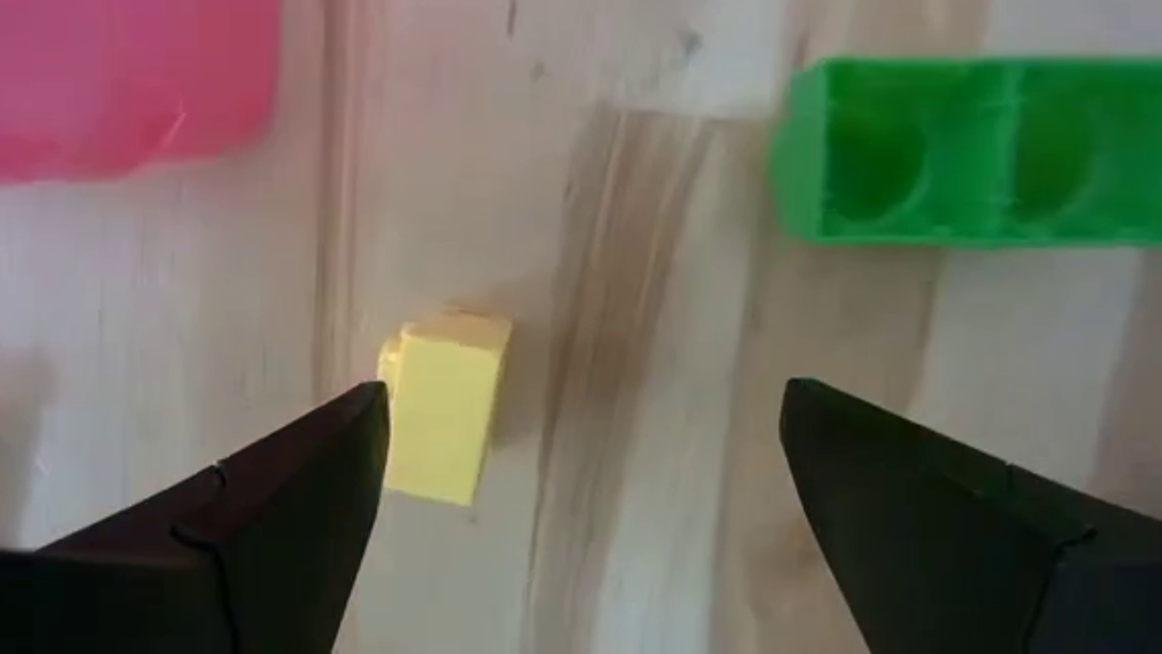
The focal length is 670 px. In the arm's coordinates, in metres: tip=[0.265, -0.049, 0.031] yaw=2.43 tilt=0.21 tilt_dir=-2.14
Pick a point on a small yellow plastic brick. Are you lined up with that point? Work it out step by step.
Small yellow plastic brick: at (439, 359)
Where the gripper would land: (580, 343)
Offset right in the image ≈ -0.028 m
Offset up in the image ≈ 0.003 m
Image right, in the arm's axes = (cos(yaw), sin(yaw)) = (cos(2.43), sin(2.43)) = (-0.757, 0.653)
Image up, in the arm's axes = (-sin(yaw), cos(yaw)) = (-0.653, -0.757)
Move = offset right × image right + offset up × image up = -0.028 × (-0.757, 0.653) + 0.003 × (-0.653, -0.757) = (0.019, -0.021) m
Target = tip + move = (0.265, -0.049) + (0.019, -0.021) = (0.284, -0.070) m
Length of the move = √(0.019² + (-0.021)²) = 0.028 m
Lined up (within 0.02 m)? 0.028 ≥ 0.02, so no
